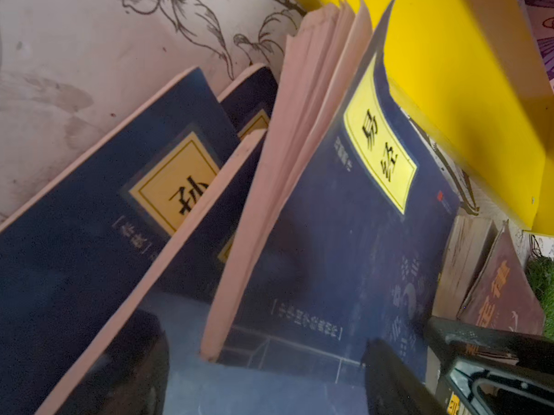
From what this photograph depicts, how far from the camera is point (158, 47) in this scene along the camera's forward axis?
0.122 meters

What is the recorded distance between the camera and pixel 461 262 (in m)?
0.231

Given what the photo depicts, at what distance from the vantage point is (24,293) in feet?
0.288

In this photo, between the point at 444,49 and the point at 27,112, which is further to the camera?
the point at 444,49

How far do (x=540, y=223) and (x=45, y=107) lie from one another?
570 millimetres

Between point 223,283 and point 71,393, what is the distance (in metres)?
0.049

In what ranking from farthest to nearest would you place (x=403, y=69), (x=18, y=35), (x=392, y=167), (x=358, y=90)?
(x=403, y=69)
(x=392, y=167)
(x=358, y=90)
(x=18, y=35)

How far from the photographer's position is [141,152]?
3.96 inches

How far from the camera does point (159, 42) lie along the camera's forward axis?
12.2 centimetres

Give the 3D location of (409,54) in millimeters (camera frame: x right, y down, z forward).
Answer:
(95, -104, 218)

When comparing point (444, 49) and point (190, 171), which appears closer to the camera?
point (190, 171)

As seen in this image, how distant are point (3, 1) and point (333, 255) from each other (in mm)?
144

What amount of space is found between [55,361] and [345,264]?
0.110 meters

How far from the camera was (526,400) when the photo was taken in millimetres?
167

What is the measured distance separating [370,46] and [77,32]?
11.3 cm

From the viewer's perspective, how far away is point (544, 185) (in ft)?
1.496

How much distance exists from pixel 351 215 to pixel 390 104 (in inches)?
2.37

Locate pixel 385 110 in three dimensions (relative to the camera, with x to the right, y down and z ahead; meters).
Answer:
(0.053, -0.046, 0.152)

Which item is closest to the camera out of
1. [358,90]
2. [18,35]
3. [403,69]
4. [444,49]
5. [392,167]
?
[18,35]

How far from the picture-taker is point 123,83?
0.379 feet

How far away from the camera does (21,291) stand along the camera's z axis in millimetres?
87

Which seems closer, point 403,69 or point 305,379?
point 305,379

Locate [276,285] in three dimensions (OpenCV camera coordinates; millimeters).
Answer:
(-1, 25, 111)
